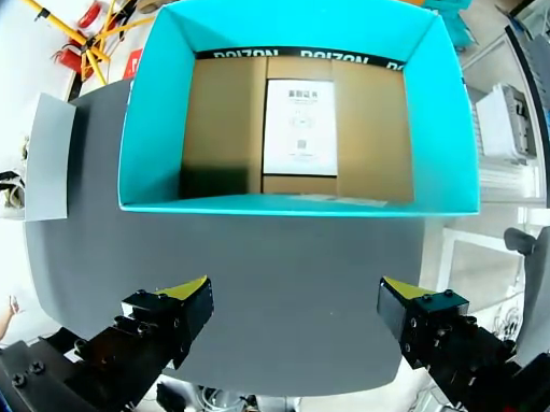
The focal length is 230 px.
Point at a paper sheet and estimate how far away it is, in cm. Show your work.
Location: (300, 125)
Opposite edges: (265, 128), (335, 128)
Apparent span = 335 - 265 = 70 px
Real span ≈ 11.1 cm
Distance = focal length × real span / apparent span = 230 × 11.1 / 70 = 36.5 cm
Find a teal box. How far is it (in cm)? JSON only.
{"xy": [156, 110], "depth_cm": 24.5}
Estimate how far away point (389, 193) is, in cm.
34.5
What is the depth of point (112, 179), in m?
0.344
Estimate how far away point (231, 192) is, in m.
0.344
